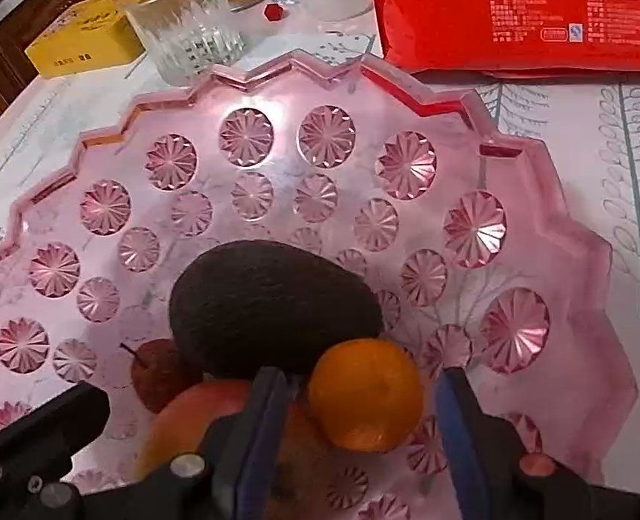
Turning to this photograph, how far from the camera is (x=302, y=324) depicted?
158 mm

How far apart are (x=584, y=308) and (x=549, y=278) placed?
1.8 cm

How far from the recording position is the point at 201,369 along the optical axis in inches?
6.57

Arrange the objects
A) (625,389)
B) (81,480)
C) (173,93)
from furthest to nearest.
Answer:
(173,93)
(81,480)
(625,389)

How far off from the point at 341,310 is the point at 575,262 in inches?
3.27

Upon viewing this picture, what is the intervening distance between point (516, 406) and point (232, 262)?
4.34 inches

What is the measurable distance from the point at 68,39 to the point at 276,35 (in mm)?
247

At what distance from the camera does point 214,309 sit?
0.160 meters

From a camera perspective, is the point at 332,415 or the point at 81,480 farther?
the point at 81,480

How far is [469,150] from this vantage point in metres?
0.164

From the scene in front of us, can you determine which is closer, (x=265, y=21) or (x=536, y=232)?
(x=536, y=232)

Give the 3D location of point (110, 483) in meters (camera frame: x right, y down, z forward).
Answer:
(-0.095, 0.098, 0.168)

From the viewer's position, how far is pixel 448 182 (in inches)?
6.86

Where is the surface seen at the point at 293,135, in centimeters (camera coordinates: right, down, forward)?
(-1.4, -6.1, 21.6)

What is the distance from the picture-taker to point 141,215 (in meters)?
0.227

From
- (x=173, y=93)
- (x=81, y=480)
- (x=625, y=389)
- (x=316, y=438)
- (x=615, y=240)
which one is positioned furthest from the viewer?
(x=173, y=93)

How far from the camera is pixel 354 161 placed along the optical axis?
205mm

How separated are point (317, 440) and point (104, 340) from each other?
0.131 m

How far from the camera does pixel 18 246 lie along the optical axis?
19.9cm

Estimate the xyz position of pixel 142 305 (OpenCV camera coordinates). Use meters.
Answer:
(-0.093, 0.024, 0.223)

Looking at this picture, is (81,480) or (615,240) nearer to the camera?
(81,480)

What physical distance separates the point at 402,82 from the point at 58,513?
0.187 metres

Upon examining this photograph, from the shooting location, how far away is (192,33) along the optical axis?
1.019 feet
